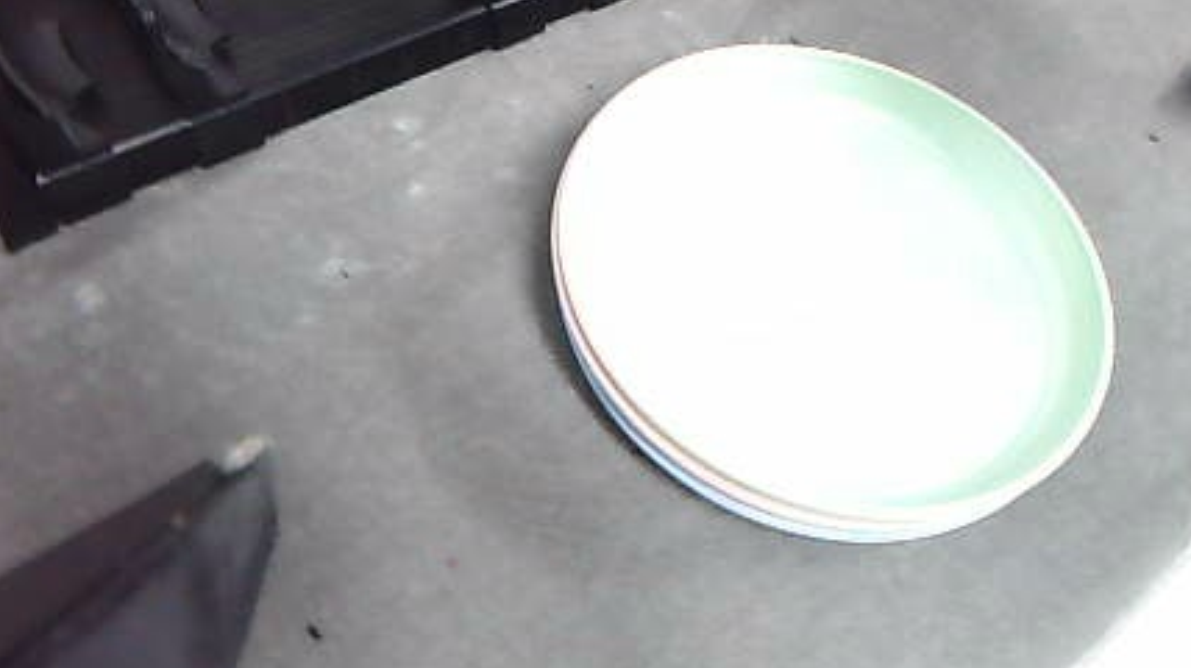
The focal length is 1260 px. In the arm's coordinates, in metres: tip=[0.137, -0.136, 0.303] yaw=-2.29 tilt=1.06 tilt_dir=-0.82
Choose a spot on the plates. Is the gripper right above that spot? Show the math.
Plates: at (833, 288)
Going straight down, the gripper lands: below the image
Offset right in the image ~ 0.080 m
Offset up in the image ~ 0.216 m
Image right, in the arm's axes = (cos(yaw), sin(yaw)) = (cos(-2.29), sin(-2.29)) = (-0.659, -0.752)
Image up, in the arm's axes = (-sin(yaw), cos(yaw)) = (0.752, -0.659)
Move = offset right * image right + offset up * image up = 0.080 * (-0.659, -0.752) + 0.216 * (0.752, -0.659) = (0.110, -0.203) m
Goal = tip + move = (0.137, -0.136) + (0.110, -0.203) = (0.247, -0.339) m
Distance to move = sqrt(0.110**2 + (-0.203)**2) = 0.231 m
Lined up (within 0.02 m)? 0.231 >= 0.02, so no
